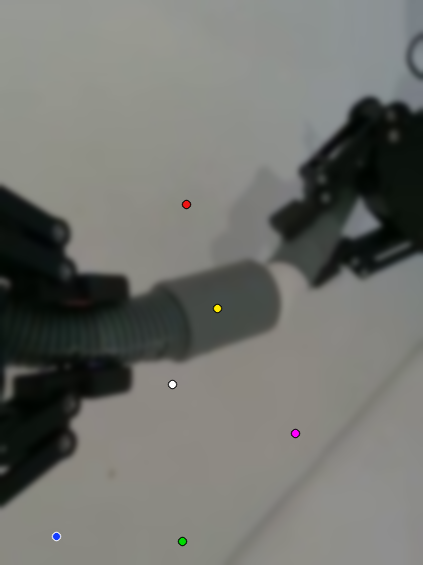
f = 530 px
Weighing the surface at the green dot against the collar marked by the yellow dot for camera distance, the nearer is the collar marked by the yellow dot.
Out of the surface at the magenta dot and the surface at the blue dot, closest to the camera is the surface at the blue dot.
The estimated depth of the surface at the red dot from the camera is 13.7 inches.
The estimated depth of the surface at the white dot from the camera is 13.8 inches.
